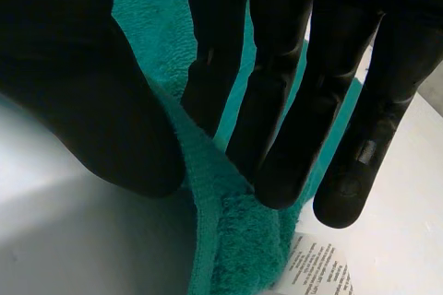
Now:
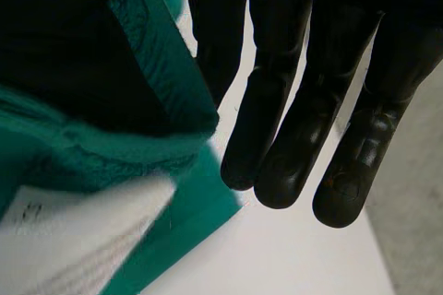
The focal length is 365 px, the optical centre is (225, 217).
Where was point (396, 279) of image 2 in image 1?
out of view
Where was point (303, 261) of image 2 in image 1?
out of view
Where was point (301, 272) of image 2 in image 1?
out of view
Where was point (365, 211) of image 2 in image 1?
out of view
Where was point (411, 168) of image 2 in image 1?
out of view
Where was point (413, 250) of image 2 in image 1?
out of view
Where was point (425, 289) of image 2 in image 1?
out of view
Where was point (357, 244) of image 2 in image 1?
out of view
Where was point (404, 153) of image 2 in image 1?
out of view
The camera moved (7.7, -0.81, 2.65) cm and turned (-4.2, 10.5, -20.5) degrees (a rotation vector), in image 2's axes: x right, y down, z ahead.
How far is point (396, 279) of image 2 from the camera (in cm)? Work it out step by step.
In image 1: out of view, so can't triangulate
Depth ≈ 61.9 cm
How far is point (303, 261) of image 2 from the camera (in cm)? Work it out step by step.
In image 1: out of view, so can't triangulate
Depth ≈ 38.2 cm
